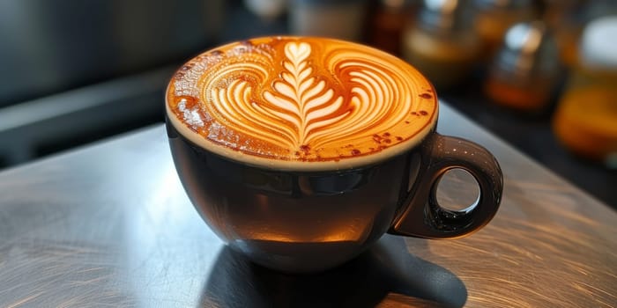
<question>How long do you think the dark ceramic cup at (x=335, y=182) is? [centimetres]</question>
<answer>~12.2 cm</answer>
